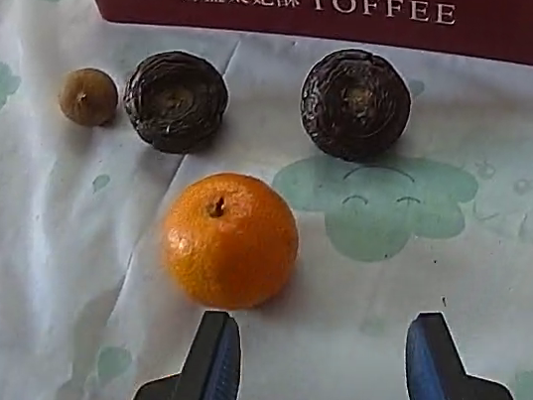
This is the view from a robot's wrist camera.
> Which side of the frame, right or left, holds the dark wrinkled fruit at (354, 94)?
right
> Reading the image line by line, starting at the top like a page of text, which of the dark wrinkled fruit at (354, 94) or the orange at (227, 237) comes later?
the orange
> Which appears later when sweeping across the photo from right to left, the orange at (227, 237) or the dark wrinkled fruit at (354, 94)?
the orange
